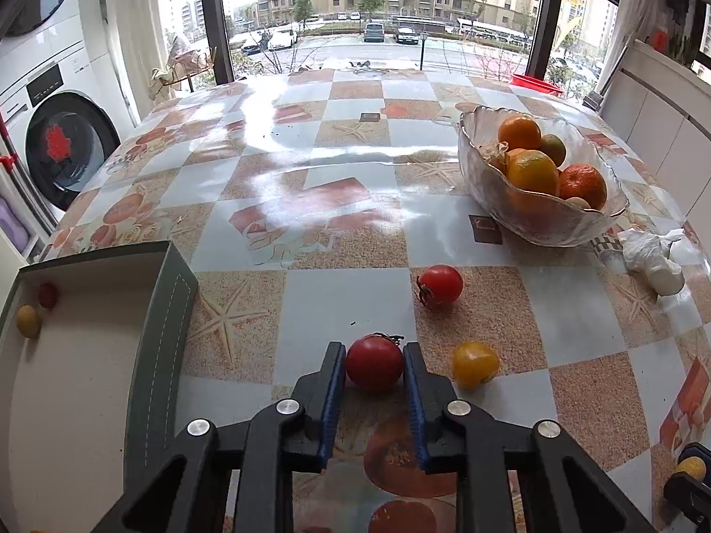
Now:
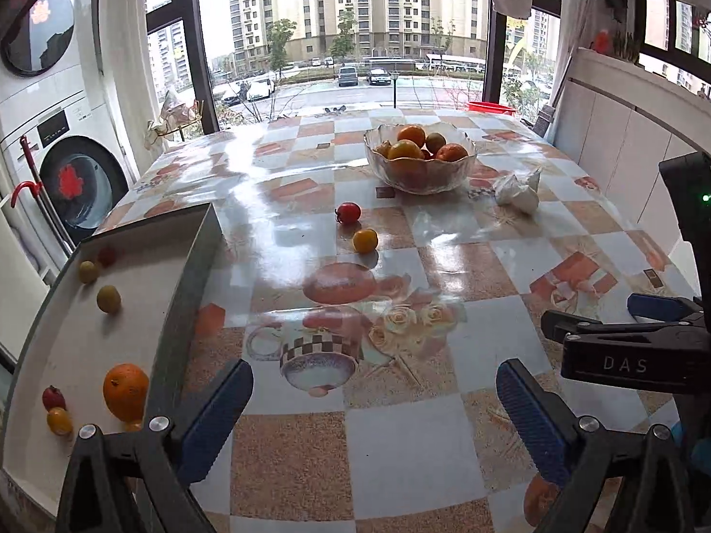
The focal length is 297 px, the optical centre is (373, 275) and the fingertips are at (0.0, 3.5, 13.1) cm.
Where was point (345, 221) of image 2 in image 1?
[433, 304]
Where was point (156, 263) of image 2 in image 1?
[107, 326]
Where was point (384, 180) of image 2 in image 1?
[488, 210]
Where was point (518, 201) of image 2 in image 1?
[656, 277]
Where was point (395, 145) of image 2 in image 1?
[521, 160]
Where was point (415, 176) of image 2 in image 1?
[546, 221]
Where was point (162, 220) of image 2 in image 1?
[107, 257]
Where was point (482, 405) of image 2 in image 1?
out of view
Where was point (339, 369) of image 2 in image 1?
out of view
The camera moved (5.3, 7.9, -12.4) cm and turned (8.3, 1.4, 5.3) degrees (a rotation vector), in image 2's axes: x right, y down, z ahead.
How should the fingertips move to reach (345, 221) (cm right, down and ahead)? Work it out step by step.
In image 1: (433, 304)
Lens distortion: small
With the camera's turn undone = (433, 304) rotated by (-8.3, -1.4, -5.3) degrees = (431, 343)
Disparity in y = 343 - 221 = 122 px
Pixels from centre = 343 - 275 = 68 px
Depth = (focal length * move down - pixels from centre * move ahead) / disparity = (297 * 7.9 - 68 * (-12.4)) / 122 = (2346.3 - (-843.2)) / 122 = 3189.5 / 122 = 26.1 cm
Right of the camera = (x - centre x) * depth / focal length = (345 - 373) * 26.1 / 297 = -2.5 cm
Down from the camera = (y - centre y) * depth / focal length = (221 - 275) * 26.1 / 297 = -4.7 cm
From the fingertips = (right, down, depth) - fingertips = (-2.5, -4.7, 26.1) - (0.0, 3.5, 13.1) = (-2.5, -8.2, 13.0) cm
Would the fingertips close on that exact spot? no
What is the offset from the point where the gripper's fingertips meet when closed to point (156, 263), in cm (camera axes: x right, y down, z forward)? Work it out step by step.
In image 1: (107, 326)
Lens distortion: too large to triangulate
Depth ≈ 23.7 cm
Right of the camera ≈ -21.6 cm
Down from the camera ≈ -1.2 cm
From the fingertips = (right, down, depth) - fingertips = (-21.6, -1.2, 23.7) - (0.0, 3.5, 13.1) = (-21.6, -4.7, 10.6) cm
Would the fingertips close on that exact spot? no
